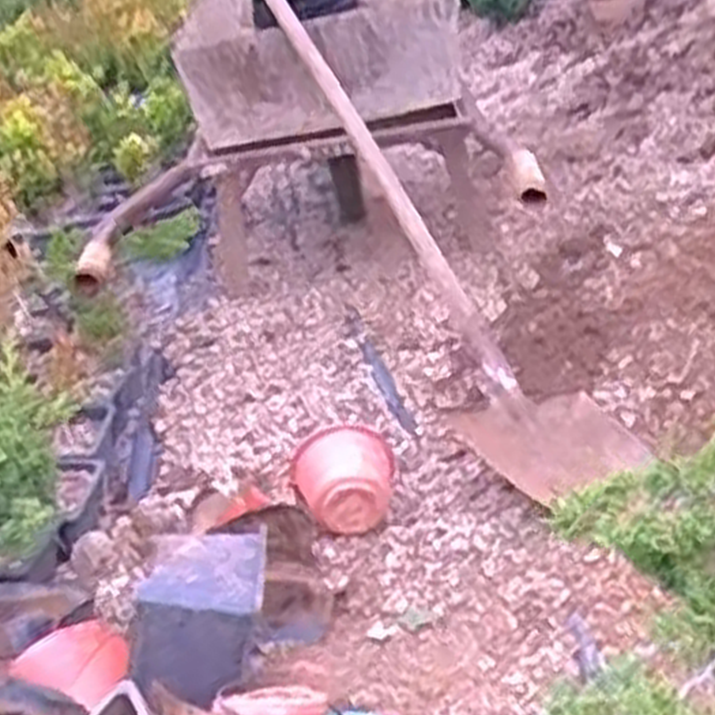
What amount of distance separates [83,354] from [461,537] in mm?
591

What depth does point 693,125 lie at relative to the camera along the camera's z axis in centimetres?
251.8

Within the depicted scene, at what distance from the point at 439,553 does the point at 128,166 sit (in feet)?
5.670

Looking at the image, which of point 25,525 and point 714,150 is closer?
point 25,525

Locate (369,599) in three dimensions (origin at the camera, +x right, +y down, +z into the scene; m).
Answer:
(0.015, 0.290, 1.302)

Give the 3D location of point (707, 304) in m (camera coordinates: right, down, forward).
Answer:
(0.539, -0.081, 1.716)

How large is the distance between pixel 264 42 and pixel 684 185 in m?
0.880

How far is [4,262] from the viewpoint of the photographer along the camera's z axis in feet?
4.743

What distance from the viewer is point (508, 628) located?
1.211 meters

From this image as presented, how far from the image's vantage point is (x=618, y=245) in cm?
208.2

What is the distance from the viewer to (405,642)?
1229 mm

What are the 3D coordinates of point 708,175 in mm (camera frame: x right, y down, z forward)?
(701, -364, 2233)

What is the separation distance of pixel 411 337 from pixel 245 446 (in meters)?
0.467

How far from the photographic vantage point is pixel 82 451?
148.8 cm

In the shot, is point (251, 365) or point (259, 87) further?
point (259, 87)

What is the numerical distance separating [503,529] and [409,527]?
0.410 ft

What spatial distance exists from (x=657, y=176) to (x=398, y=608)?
4.484ft

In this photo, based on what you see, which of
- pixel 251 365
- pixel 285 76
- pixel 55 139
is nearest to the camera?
pixel 251 365

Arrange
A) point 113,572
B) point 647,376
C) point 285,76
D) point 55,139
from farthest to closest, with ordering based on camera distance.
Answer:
point 55,139 → point 285,76 → point 647,376 → point 113,572

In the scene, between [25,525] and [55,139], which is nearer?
[25,525]

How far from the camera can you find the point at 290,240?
2.626 m

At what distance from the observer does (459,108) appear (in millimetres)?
2203

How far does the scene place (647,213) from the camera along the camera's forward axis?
2.177m
